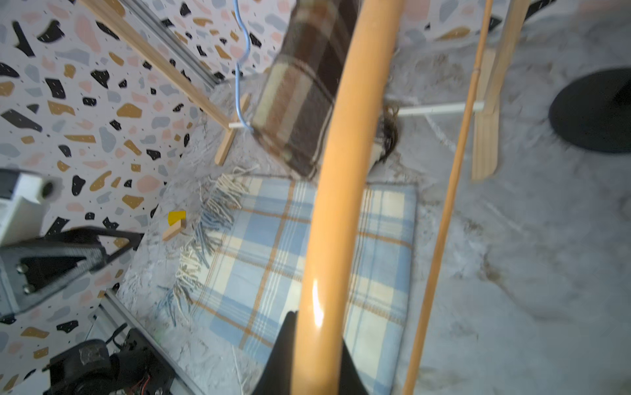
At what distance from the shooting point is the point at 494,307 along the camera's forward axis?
26.7 cm

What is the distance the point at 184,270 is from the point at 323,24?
0.523m

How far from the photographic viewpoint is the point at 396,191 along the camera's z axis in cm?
36.1

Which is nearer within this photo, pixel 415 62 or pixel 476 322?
pixel 476 322

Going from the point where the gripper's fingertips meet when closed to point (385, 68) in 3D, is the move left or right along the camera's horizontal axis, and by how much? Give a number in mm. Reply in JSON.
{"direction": "right", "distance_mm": 19}

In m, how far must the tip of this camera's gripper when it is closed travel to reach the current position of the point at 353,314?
0.264

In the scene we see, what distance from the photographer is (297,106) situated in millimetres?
245

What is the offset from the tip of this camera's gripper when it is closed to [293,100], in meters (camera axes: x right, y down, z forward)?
(-0.019, -0.147, 0.145)

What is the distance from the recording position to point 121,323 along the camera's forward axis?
58.2 cm

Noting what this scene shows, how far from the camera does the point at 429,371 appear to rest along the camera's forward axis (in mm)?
275

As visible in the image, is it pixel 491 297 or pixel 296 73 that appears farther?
pixel 491 297

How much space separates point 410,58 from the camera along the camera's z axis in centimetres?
45.0

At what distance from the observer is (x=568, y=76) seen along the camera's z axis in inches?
12.36

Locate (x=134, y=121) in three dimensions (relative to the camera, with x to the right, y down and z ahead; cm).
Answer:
(-53.6, -21.1, 67.0)

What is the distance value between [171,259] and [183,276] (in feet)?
0.365

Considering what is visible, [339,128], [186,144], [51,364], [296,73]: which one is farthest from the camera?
[186,144]

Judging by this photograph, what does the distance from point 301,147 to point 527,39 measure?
41.8cm

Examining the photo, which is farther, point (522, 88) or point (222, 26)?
point (222, 26)

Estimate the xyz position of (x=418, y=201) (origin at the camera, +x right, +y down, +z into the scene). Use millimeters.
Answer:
(170, 8, 349)

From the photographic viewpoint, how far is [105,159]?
629mm

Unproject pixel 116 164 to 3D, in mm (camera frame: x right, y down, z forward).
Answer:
(-572, -86, 650)

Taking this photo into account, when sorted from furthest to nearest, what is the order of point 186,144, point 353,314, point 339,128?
point 186,144 > point 353,314 > point 339,128

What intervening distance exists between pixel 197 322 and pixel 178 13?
0.754m

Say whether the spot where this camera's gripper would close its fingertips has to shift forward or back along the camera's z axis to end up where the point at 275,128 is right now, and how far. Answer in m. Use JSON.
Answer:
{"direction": "forward", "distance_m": 0.138}

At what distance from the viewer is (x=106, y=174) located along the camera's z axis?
635mm

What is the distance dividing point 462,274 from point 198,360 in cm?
48.9

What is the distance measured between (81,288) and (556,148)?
106.9cm
